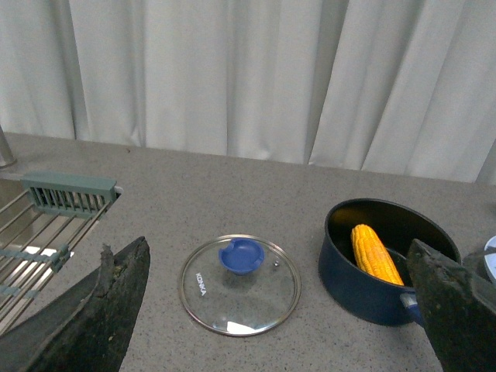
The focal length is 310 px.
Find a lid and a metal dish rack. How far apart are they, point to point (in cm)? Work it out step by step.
Lid: pixel (240, 284), depth ≈ 43.1 cm
Metal dish rack: pixel (46, 225), depth ≈ 60.2 cm
Difference in the image plane ≈ 38.9 cm
Depth difference = 60.2 - 43.1 = 17.1 cm
Straight-line distance = sqrt(difference in the image plane^2 + depth difference^2) = sqrt(38.9^2 + 17.1^2) = 42.5 cm
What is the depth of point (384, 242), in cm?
50.0
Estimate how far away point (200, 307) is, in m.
0.398
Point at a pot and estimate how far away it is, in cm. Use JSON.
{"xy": [353, 280], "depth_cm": 37.5}
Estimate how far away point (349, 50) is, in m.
0.581
